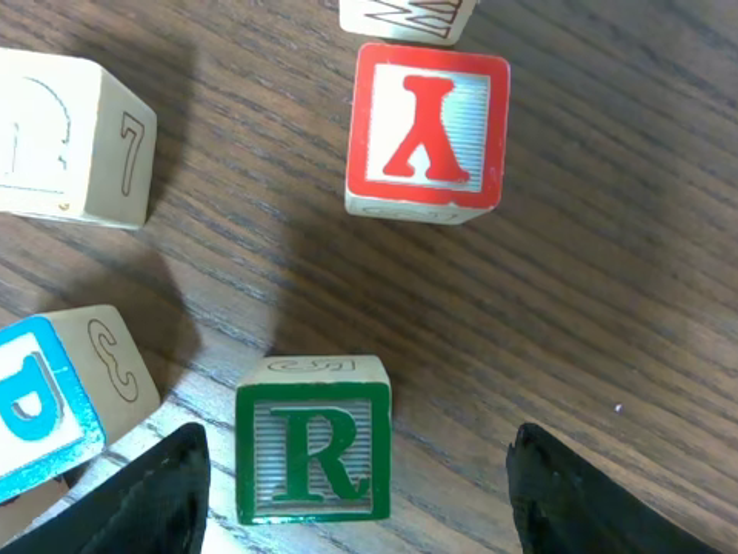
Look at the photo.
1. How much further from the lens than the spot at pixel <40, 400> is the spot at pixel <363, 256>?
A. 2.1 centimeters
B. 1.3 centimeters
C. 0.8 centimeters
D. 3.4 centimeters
D. 3.4 centimeters
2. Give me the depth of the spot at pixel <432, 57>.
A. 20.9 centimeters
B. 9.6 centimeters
B. 9.6 centimeters
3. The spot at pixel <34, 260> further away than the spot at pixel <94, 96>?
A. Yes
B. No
A. Yes
